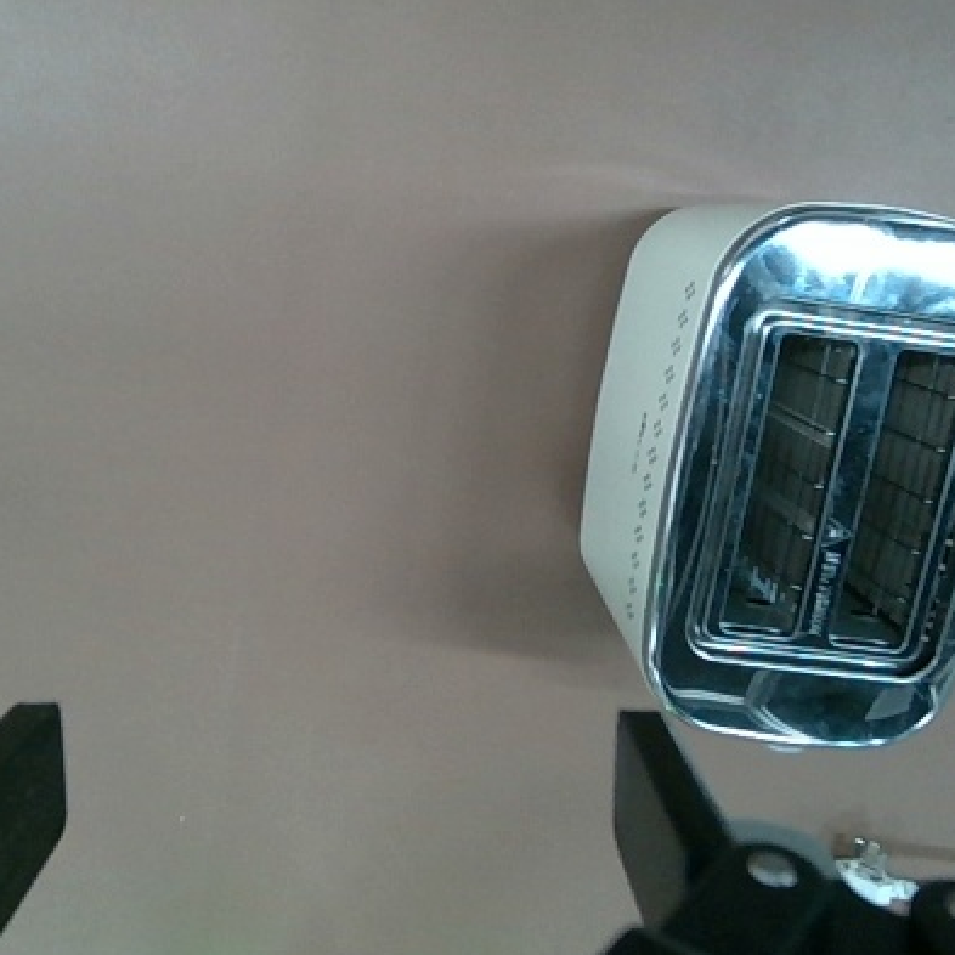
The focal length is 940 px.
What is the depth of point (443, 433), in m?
0.591
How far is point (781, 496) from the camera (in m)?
0.440
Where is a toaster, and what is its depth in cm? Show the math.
Location: (817, 394)
Edge pixels: (741, 735), (856, 208)
Size in the image = √((856 − 741)² + (735 − 208)²) = 539 px
Real size ≈ 24.3 cm
Depth = focal length × real size ÷ size in the image = 940 × 24.3 ÷ 539 = 42.4 cm
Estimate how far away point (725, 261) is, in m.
0.399
